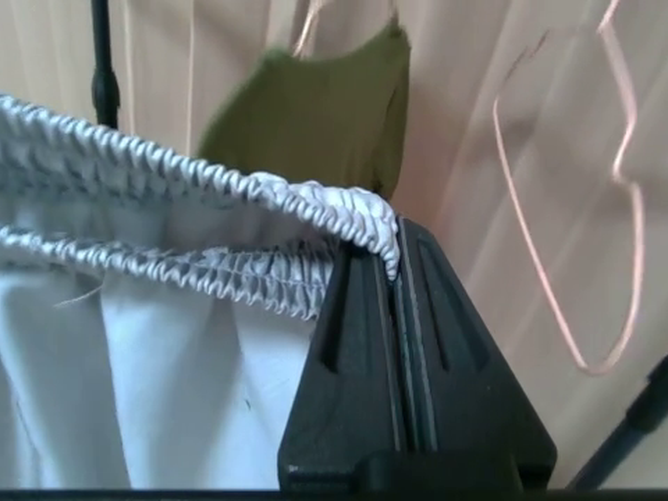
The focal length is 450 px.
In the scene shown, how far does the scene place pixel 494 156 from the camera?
58.3cm

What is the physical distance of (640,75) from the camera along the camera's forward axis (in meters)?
0.477

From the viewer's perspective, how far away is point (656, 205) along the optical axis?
53.6cm

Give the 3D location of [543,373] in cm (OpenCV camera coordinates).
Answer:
(34.4, 20.2, 73.1)

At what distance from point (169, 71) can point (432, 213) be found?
1.504 feet

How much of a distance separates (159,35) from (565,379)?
829 mm

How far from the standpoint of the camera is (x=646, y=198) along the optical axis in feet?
1.761

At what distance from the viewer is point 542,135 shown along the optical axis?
54.7 cm

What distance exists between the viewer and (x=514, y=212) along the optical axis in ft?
2.002

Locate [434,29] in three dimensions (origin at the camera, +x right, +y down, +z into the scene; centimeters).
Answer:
(12.0, -26.2, 53.4)

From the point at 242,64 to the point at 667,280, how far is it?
658mm

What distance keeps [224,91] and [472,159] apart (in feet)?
1.256

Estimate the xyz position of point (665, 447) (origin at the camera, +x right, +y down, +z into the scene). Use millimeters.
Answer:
(553, 328, 727)

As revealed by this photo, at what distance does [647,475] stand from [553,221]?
1.778ft

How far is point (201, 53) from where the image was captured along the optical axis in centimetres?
67.6

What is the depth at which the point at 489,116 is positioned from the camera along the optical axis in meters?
0.560

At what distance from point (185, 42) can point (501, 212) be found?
51.8 centimetres

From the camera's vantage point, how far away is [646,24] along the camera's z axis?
45.3cm
